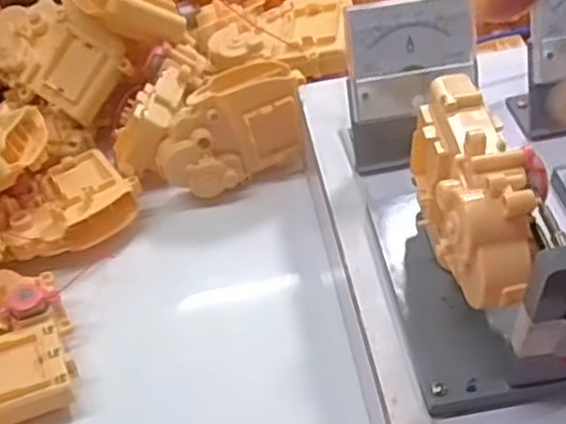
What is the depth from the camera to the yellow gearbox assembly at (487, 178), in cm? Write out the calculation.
Edges: (454, 74), (511, 306)
Real size across the view ≈ 9.2 cm
Size in the image = √((511 - 454)² + (306 - 74)²) = 239 px
Focal length ≈ 690 px
Depth = focal length × real size / size in the image = 690 × 9.2 / 239 = 26.6 cm
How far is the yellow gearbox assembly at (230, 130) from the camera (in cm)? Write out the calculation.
Edges: (156, 153), (302, 152)
Real size across the view ≈ 9.4 cm
Size in the image = √((302 - 156)² + (153 - 152)²) = 146 px
Depth = focal length × real size / size in the image = 690 × 9.4 / 146 = 44.4 cm
